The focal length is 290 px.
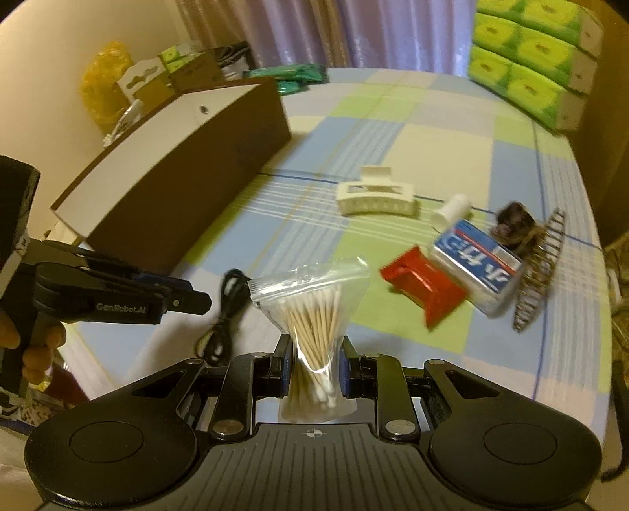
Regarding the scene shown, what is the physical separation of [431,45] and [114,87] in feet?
5.364

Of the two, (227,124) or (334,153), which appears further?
(334,153)

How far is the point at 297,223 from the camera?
338 millimetres

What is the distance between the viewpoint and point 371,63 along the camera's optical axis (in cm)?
129.2

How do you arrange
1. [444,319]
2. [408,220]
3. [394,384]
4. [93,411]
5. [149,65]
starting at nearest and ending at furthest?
[93,411]
[394,384]
[444,319]
[408,220]
[149,65]

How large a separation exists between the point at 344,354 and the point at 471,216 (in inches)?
10.13

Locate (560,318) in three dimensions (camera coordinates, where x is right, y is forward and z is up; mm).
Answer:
(227, 199, -44)

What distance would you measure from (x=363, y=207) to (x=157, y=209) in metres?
0.227

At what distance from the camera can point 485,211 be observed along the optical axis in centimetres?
28.7

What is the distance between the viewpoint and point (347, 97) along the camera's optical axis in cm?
51.3

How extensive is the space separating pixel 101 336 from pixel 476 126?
2.038 ft

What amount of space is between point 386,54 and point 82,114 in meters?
1.735

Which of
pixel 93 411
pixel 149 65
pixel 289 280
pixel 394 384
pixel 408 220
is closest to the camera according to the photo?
pixel 93 411

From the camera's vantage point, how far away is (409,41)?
109.4 centimetres

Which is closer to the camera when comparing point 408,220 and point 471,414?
point 471,414

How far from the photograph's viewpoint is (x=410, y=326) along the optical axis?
0.236 metres

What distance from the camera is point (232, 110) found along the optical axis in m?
0.326

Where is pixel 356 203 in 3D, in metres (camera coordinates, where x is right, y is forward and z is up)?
(0.047, 0.314, 0.074)

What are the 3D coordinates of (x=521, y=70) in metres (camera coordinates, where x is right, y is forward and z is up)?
(0.370, 0.332, 0.355)

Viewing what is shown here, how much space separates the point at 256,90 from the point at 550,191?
1.361ft

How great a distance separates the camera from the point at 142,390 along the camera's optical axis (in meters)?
0.068

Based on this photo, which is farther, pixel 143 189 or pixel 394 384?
pixel 143 189

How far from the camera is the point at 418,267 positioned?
241 mm
